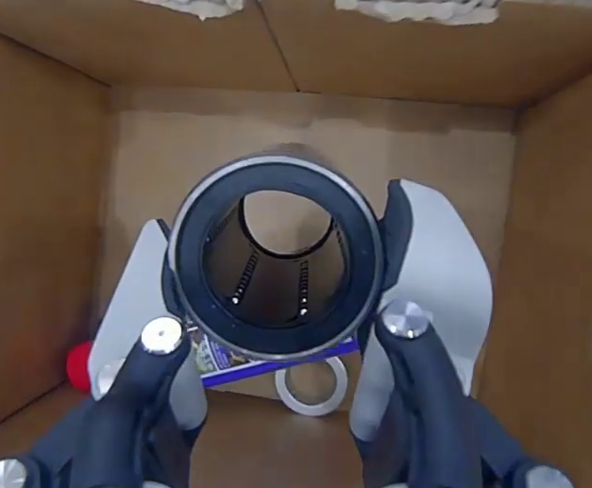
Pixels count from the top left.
What's the distance from my viewpoint to the open box at (15,197) in millimeters?
258
what depth is point (462,16) at
(Unit: millimeters)
159
How distant is point (200,147) from the open box at (15,197) in millimeters?
123
Estimate how far from the lens point (525,485) is. (Unit: millimeters)
71
Camera-to-point (137,184) range in millimeters?
334
Please tell me the depth of point (200,147) as seen from the camera. (Unit: millimeters)
325
